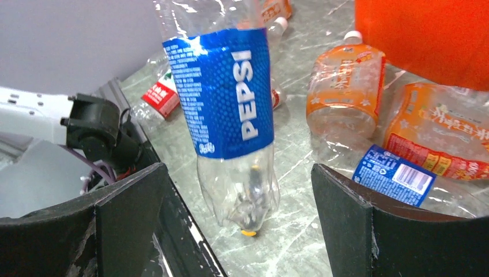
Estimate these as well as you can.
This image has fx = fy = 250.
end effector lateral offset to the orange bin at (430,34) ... Right 26.0 centimetres.
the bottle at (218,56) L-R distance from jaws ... Left 1.1 centimetres.
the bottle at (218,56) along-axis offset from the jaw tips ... 4.2 centimetres.
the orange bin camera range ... 34.8 centimetres.
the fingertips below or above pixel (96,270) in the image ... Above.
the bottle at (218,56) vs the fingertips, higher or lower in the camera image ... Higher.
